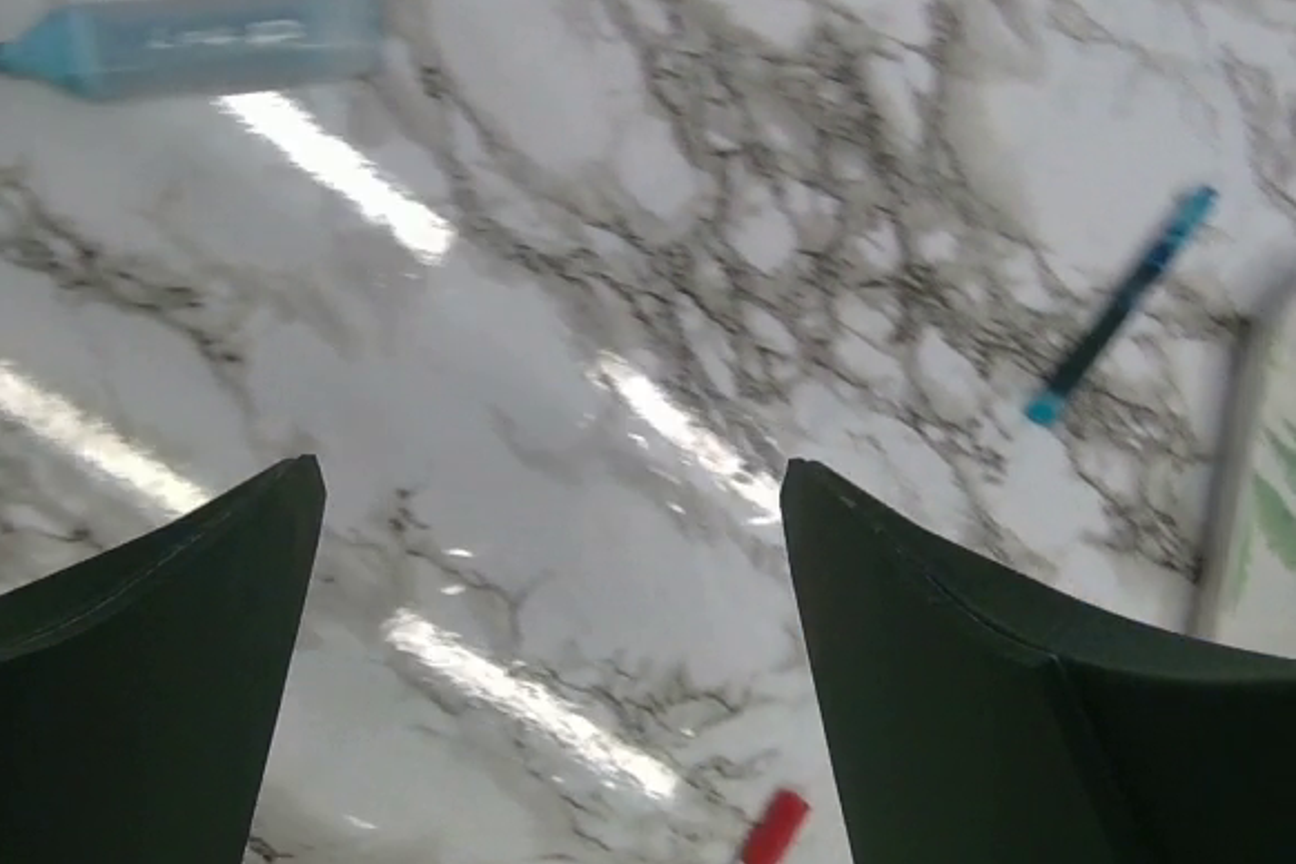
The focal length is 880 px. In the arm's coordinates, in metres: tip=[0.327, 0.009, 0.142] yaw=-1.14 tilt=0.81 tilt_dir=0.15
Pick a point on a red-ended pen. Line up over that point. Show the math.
Red-ended pen: at (769, 842)
Going straight down, the gripper lands at: (455, 396)
Error right in the image ≈ 0.110 m
Error up in the image ≈ -0.170 m
Image right, in the arm's axes = (cos(yaw), sin(yaw)) = (cos(-1.14), sin(-1.14)) = (0.418, -0.909)
Image up, in the arm's axes = (-sin(yaw), cos(yaw)) = (0.909, 0.418)
Move = error right × image right + error up × image up = 0.110 × (0.418, -0.909) + (-0.170) × (0.909, 0.418) = (-0.109, -0.171) m
Target = tip + move = (0.327, 0.009) + (-0.109, -0.171) = (0.218, -0.162) m
Distance to move = √((-0.109)² + (-0.171)²) = 0.203 m
Lined up to begin with (within 0.02 m)? 0.203 ≥ 0.02, so no
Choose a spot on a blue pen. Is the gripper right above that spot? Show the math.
Blue pen: at (1194, 208)
Going straight down, the gripper lands at: (455, 396)
Error right in the image ≈ 0.287 m
Error up in the image ≈ 0.063 m
Image right, in the arm's axes = (cos(yaw), sin(yaw)) = (cos(-1.14), sin(-1.14)) = (0.418, -0.909)
Image up, in the arm's axes = (-sin(yaw), cos(yaw)) = (0.909, 0.418)
Move = error right × image right + error up × image up = 0.287 × (0.418, -0.909) + 0.063 × (0.909, 0.418) = (0.177, -0.235) m
Target = tip + move = (0.327, 0.009) + (0.177, -0.235) = (0.504, -0.226) m
Distance to move = √(0.177² + (-0.235)²) = 0.294 m
Lined up (within 0.02 m)? 0.294 ≥ 0.02, so no
